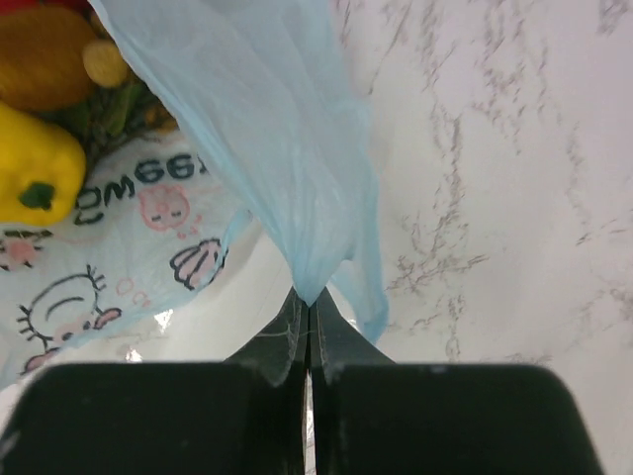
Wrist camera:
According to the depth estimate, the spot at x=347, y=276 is 0.296 m from the camera.
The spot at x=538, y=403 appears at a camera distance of 0.031 m.
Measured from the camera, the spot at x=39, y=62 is 0.223 m away.
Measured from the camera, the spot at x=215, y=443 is 0.030 m away.
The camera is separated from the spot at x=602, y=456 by 0.295 m.
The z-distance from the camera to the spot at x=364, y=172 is 0.300 m.
